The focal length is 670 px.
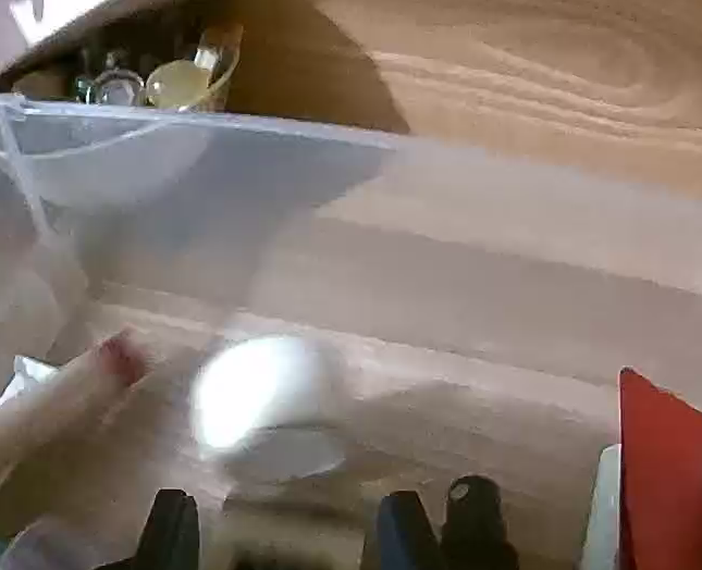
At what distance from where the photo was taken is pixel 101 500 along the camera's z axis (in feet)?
0.563

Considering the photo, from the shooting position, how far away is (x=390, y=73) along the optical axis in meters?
0.258

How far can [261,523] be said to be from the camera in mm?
151

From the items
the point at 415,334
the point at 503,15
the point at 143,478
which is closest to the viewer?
the point at 143,478

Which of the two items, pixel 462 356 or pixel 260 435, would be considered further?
pixel 462 356

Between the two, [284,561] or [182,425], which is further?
[182,425]

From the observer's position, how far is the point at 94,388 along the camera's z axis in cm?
17.1

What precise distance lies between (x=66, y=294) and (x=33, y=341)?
0.071ft

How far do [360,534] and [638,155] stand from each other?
18.2 cm

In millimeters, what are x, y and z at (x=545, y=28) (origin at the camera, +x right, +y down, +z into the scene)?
(71, -93, 225)

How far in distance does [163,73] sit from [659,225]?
16.0cm

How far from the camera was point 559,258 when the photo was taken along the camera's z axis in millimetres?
169

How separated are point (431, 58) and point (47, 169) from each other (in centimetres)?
14.6

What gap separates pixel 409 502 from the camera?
0.360ft

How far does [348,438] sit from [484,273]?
6.0 centimetres

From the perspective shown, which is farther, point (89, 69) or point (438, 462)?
point (89, 69)

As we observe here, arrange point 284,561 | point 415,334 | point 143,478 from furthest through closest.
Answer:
point 415,334, point 143,478, point 284,561

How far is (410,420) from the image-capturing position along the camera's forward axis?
19.2 cm

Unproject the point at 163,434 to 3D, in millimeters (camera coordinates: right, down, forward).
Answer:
(-54, 43, 187)

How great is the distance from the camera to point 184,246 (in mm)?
202

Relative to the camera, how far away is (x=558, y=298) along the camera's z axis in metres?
0.179

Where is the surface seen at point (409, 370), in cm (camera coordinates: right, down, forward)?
(1.8, 2.6, 20.4)

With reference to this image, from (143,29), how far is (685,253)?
0.192 metres
